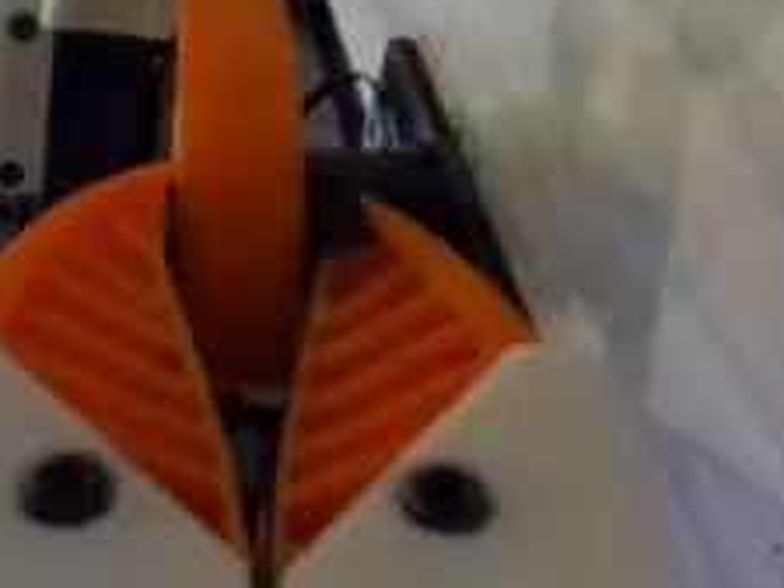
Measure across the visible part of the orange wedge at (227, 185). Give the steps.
True span ≈ 1.9 cm
Endpoints: (173, 185), (302, 185)
Span in the image = 302 - 173 = 129 px
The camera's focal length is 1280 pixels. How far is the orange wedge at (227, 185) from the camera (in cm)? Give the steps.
Depth = focal length × true span / span in the image = 1280 × 1.9 / 129 = 18.9 cm
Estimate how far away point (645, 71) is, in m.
0.39
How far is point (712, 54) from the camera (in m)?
0.35
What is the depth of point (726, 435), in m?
0.34
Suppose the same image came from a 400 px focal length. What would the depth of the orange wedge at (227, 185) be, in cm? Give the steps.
Depth = focal length × true span / span in the image = 400 × 1.9 / 129 = 5.9 cm
